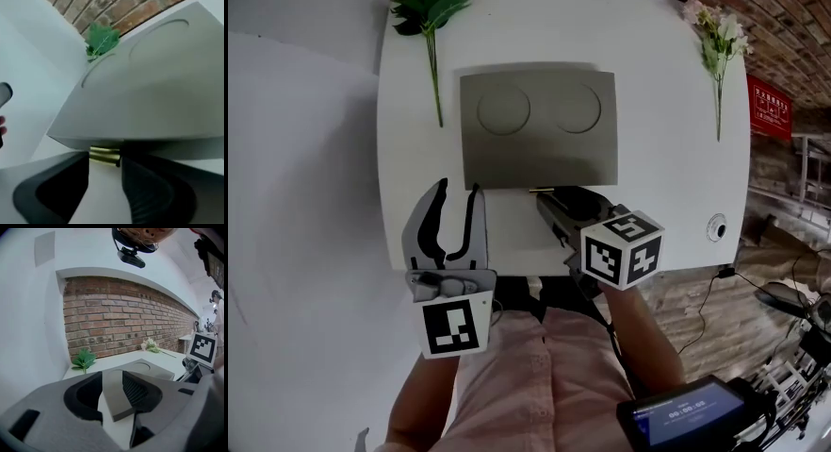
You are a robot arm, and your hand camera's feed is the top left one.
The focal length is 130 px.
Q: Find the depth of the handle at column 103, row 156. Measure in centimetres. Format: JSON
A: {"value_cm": 11.8}
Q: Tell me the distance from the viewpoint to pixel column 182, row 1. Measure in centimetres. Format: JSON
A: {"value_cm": 25.8}
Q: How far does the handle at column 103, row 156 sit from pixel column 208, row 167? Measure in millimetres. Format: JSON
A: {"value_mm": 87}
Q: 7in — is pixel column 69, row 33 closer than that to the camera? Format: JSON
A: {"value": false}
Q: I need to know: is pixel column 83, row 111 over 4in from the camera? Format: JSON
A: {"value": true}
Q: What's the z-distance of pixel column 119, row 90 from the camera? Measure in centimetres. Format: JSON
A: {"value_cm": 12.1}
